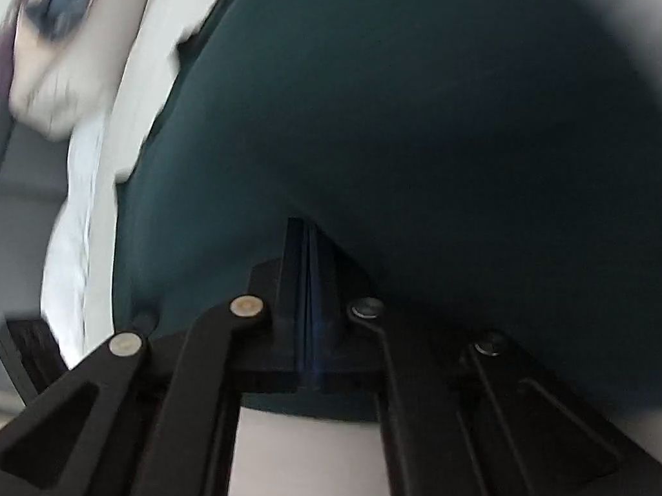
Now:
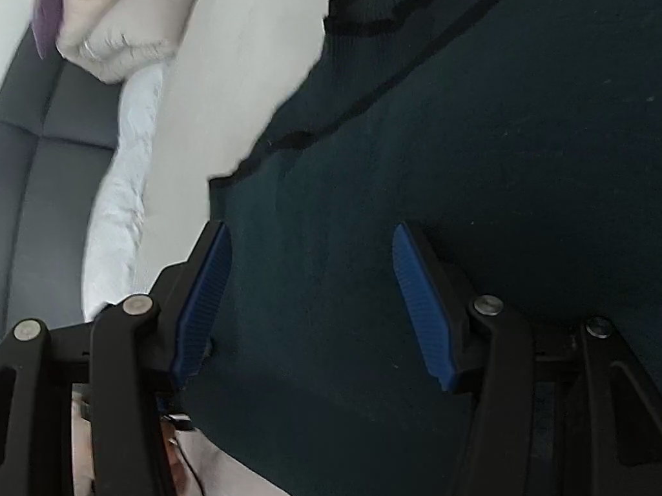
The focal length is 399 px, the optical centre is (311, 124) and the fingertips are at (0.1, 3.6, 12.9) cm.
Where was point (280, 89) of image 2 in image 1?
[160, 103]
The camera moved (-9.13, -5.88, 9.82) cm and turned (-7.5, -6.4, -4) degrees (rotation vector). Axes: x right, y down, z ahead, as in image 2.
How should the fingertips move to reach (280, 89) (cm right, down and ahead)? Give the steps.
Match in image 1: (160, 103)
Lens distortion: too large to triangulate
Estimated depth ≈ 37.3 cm
Right of the camera = (x - centre x) × depth / focal length = (280 - 311) × 37.3 / 399 = -2.9 cm
Down from the camera = (y - centre y) × depth / focal length = (89 - 124) × 37.3 / 399 = -3.3 cm
From the fingertips = (right, down, depth) - fingertips = (-2.9, -3.3, 37.3) - (0.1, 3.6, 12.9) = (-3.0, -6.9, 24.4) cm
Would the fingertips close on that exact spot? no
